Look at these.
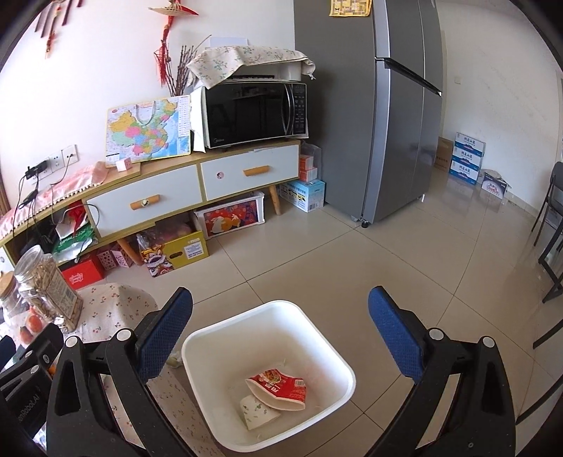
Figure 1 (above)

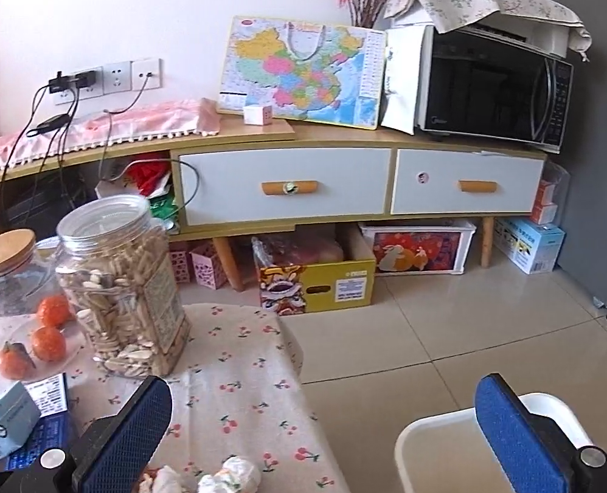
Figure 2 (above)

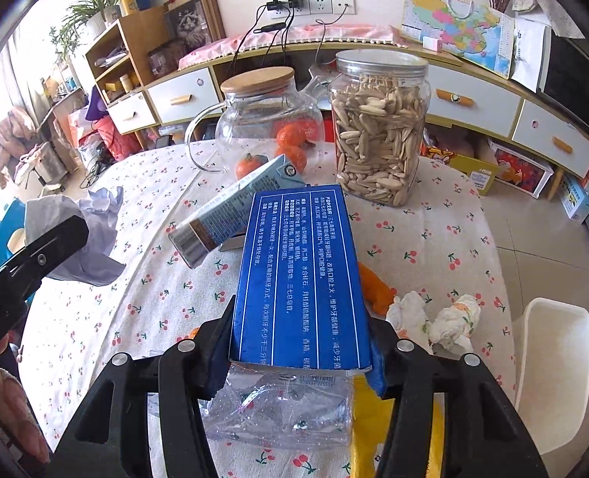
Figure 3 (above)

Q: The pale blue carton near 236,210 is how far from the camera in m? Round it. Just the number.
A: 0.18
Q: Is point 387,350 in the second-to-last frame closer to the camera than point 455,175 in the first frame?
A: Yes.
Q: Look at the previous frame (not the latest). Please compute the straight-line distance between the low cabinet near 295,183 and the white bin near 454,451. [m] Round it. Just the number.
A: 0.63
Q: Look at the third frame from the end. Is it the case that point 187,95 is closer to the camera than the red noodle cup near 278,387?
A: No.
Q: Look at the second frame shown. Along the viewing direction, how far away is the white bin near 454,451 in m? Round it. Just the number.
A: 0.36
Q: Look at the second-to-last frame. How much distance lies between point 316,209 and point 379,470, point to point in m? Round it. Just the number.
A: 0.58
